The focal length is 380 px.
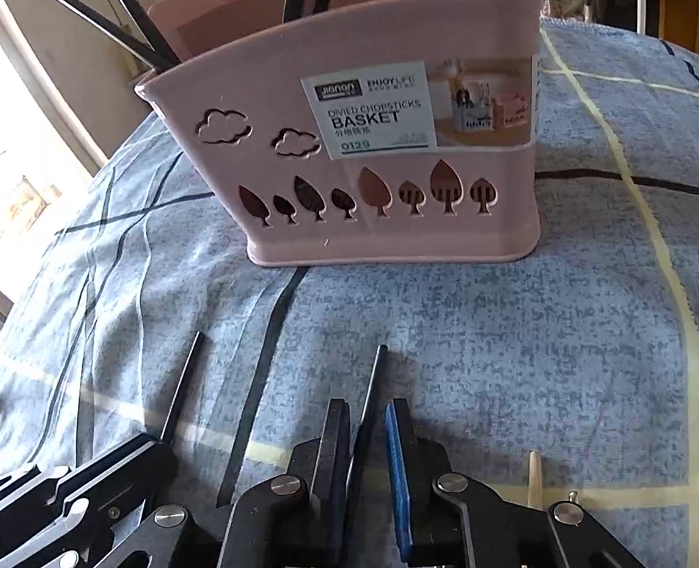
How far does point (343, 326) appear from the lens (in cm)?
15.0

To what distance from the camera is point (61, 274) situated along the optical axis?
27.3 centimetres

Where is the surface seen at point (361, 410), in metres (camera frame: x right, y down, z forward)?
(0.004, 0.044, 0.127)

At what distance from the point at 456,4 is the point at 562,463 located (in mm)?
137

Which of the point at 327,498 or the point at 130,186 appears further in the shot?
the point at 130,186

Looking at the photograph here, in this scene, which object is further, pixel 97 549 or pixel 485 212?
pixel 485 212

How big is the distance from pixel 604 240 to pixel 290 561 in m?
0.164

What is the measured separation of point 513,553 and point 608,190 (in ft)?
0.568

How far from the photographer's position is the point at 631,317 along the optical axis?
0.113 meters

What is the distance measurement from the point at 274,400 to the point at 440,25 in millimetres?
140

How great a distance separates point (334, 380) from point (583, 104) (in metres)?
0.243

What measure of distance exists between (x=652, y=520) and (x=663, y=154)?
0.648 feet

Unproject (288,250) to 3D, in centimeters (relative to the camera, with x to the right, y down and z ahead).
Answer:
(-2.9, -1.7, 18.0)

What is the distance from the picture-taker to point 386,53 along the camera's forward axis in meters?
0.094

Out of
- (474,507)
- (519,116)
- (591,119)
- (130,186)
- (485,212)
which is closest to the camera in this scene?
(474,507)

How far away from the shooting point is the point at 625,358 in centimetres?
10.5

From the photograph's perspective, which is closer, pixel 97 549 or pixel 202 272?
pixel 97 549

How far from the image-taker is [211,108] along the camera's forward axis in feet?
0.395

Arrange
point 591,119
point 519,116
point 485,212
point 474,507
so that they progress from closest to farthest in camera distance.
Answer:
point 474,507
point 519,116
point 485,212
point 591,119

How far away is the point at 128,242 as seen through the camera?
25.1cm

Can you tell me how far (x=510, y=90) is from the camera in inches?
3.73

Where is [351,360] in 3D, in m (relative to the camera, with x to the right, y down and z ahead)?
(0.001, 0.029, 0.140)

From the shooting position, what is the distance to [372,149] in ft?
0.413
